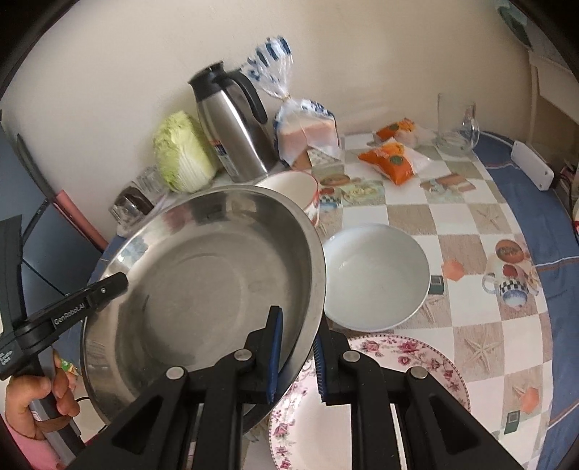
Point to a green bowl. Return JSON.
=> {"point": null}
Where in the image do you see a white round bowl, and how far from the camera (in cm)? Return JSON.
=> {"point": [376, 274], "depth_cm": 22}
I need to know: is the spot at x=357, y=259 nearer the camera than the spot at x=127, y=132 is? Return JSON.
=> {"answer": true}
